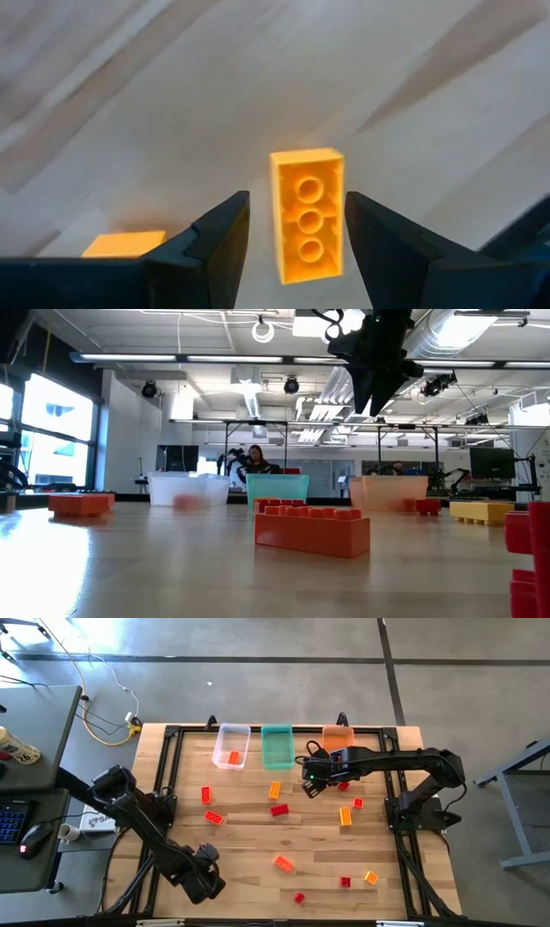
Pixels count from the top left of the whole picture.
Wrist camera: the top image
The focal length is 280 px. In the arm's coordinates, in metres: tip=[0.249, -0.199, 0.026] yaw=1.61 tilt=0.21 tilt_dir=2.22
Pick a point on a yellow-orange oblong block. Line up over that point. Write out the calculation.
Yellow-orange oblong block: pixel (307, 215)
Where the gripper would land: (291, 188)
Error right in the image ≈ 0.008 m
Error up in the image ≈ -0.014 m
Image right, in the arm's axes = (cos(yaw), sin(yaw)) = (cos(1.61), sin(1.61)) = (-0.039, 0.999)
Image up, in the arm's axes = (-sin(yaw), cos(yaw)) = (-0.999, -0.039)
Move = error right × image right + error up × image up = 0.008 × (-0.039, 0.999) + (-0.014) × (-0.999, -0.039) = (0.014, 0.009) m
Target = tip + move = (0.249, -0.199) + (0.014, 0.009) = (0.263, -0.190) m
Length of the move = √(0.014² + 0.009²) = 0.017 m
Lined up before moving (within 0.02 m)? 0.017 < 0.02, so yes
